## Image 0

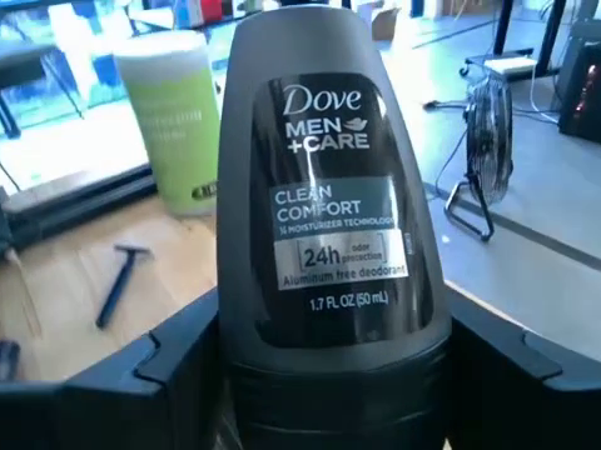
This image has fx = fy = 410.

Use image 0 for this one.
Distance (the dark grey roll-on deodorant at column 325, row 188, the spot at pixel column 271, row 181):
1.0 centimetres
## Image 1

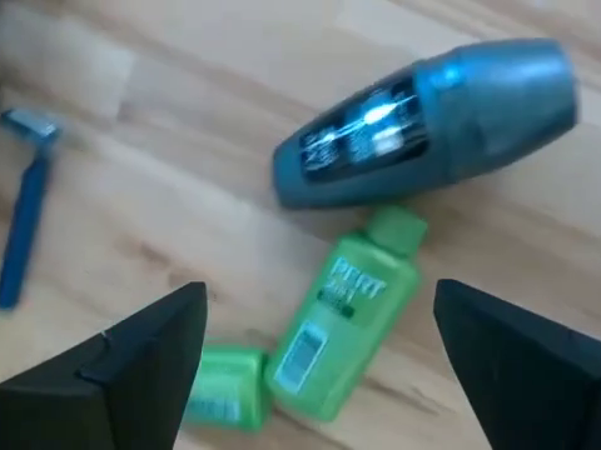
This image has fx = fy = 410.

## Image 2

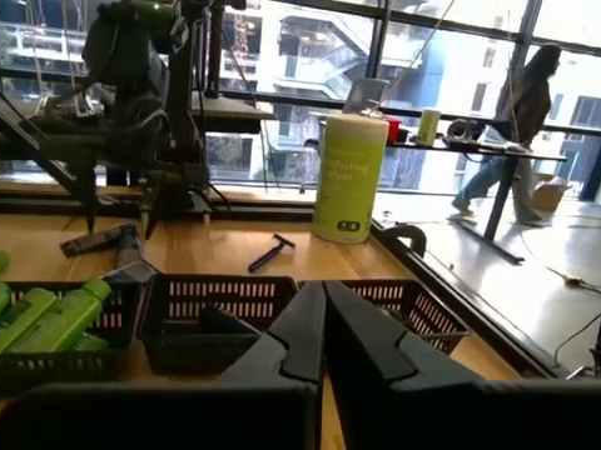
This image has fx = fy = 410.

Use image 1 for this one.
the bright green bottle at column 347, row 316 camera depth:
16.3 centimetres
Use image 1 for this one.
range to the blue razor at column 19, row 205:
21.5 centimetres
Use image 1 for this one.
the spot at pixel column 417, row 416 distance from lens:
18.7 centimetres
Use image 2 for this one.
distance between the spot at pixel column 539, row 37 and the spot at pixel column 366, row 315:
481.4 centimetres
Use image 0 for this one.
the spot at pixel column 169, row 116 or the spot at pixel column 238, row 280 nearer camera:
the spot at pixel column 238, row 280
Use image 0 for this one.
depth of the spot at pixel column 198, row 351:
7.1 centimetres
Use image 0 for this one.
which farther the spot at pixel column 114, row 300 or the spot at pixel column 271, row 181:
the spot at pixel column 114, row 300
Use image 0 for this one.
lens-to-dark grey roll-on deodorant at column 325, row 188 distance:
7.4 centimetres
